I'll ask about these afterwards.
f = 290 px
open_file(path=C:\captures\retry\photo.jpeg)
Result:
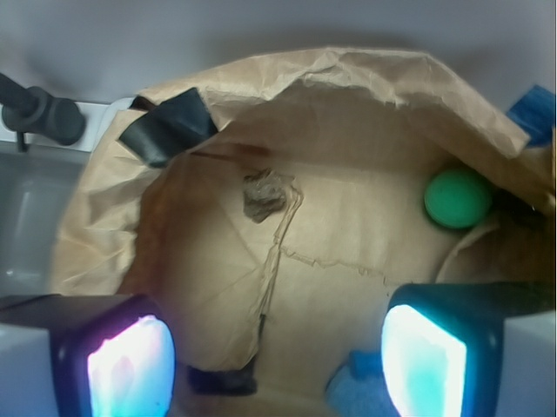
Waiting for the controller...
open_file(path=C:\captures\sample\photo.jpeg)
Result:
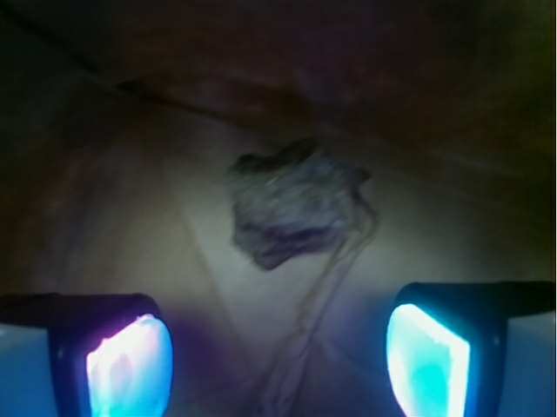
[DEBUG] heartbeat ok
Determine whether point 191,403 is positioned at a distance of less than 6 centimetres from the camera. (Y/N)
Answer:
N
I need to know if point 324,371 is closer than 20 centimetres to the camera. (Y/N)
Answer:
Y
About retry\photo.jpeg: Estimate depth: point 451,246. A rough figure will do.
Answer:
Its depth is about 20 centimetres.
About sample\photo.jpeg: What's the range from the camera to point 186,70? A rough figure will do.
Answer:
9 centimetres or so.
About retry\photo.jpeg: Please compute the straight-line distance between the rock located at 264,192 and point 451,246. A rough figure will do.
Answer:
They're about 14 centimetres apart.
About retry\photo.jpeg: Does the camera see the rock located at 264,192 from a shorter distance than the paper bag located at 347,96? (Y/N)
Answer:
N
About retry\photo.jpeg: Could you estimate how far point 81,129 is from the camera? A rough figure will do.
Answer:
Roughly 26 centimetres from the viewpoint.
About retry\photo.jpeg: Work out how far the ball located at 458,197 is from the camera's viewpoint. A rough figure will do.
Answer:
I'd estimate 18 centimetres.
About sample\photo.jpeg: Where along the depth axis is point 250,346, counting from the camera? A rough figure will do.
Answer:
About 9 centimetres.
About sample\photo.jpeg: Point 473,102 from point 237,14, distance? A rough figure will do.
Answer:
About 7 centimetres.
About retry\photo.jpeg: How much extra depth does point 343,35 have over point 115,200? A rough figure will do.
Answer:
Roughly 4 centimetres farther from the camera.
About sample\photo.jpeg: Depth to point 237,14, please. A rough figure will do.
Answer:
That's 7 centimetres.
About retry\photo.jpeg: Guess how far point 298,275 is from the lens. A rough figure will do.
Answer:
Close to 20 centimetres.
